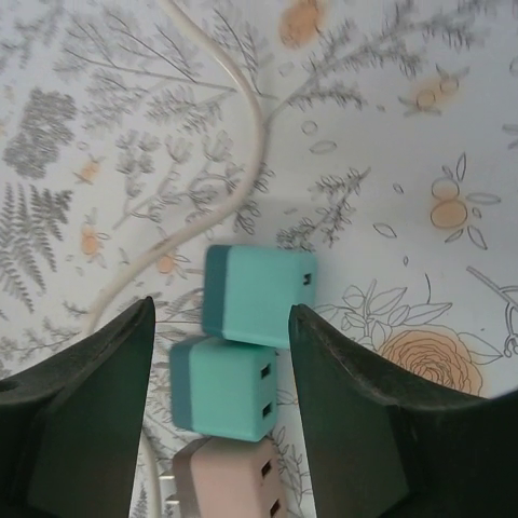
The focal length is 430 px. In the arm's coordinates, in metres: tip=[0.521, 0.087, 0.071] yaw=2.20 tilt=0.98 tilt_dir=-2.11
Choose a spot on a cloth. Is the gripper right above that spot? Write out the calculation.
Cloth: at (9, 130)
Where the gripper would land: (258, 303)
Offset right in the picture ≈ -0.203 m
Offset up in the picture ≈ 0.107 m
Picture right, in the arm's axes = (cos(yaw), sin(yaw)) = (cos(2.20), sin(2.20)) = (-0.589, 0.808)
Picture up, in the arm's axes = (-sin(yaw), cos(yaw)) = (-0.808, -0.589)
Move = offset right · picture right + offset up · picture up = -0.203 · (-0.589, 0.808) + 0.107 · (-0.808, -0.589) = (0.033, -0.227) m
New position = tip + move = (0.521, 0.087) + (0.033, -0.227) = (0.554, -0.140) m
Length of the move = √(0.033² + (-0.227)²) = 0.229 m
Lined up (within 0.02 m)? 0.229 ≥ 0.02, so no
